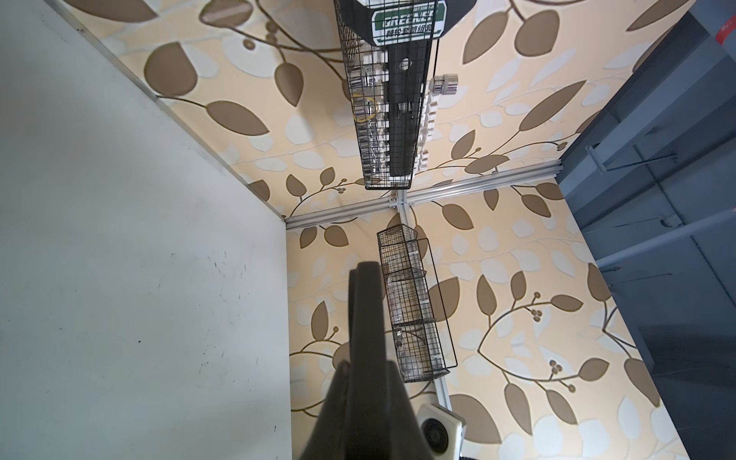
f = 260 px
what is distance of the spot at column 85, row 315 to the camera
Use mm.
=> 276 mm.
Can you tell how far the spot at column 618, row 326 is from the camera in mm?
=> 696 mm.
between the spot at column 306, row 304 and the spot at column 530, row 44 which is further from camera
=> The spot at column 306, row 304.
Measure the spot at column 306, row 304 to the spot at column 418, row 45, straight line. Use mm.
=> 744 mm.
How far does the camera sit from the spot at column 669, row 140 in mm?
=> 2239 mm.
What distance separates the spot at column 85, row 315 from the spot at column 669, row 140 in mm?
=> 3644 mm.
